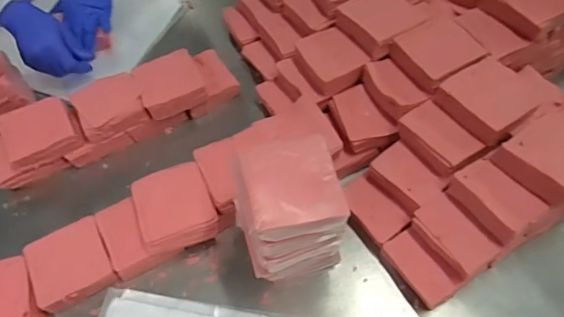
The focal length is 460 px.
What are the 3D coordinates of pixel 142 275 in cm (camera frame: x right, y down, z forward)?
(-17.7, 14.8, 58.8)

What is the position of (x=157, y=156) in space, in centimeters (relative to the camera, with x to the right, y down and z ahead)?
(-18.6, -0.3, 69.2)

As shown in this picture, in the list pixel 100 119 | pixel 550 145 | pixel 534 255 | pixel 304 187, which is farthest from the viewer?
pixel 100 119

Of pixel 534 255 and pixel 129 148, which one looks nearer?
pixel 534 255

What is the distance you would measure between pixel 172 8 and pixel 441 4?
0.485 meters

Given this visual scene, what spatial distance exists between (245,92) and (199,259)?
0.294 m

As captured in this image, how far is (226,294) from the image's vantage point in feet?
1.892

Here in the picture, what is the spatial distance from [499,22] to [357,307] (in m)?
0.432

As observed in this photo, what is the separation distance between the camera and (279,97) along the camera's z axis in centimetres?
68.2

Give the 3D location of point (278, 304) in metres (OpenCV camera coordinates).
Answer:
(-0.004, 0.178, 0.569)

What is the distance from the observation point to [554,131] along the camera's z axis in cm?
53.9

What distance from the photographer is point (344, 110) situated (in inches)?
25.84

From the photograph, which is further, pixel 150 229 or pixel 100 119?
pixel 100 119

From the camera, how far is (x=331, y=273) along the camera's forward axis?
0.583 meters

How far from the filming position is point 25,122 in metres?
0.662

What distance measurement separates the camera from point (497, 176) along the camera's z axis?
0.522 meters

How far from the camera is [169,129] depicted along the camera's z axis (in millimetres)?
719

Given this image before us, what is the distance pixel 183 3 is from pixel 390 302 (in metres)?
0.654

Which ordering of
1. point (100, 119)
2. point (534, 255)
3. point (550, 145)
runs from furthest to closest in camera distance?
point (100, 119) → point (534, 255) → point (550, 145)

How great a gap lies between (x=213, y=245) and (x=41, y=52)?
0.405m

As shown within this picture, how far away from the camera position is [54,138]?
2.144ft

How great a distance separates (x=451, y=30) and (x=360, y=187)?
0.793 ft

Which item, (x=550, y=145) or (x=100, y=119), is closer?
(x=550, y=145)
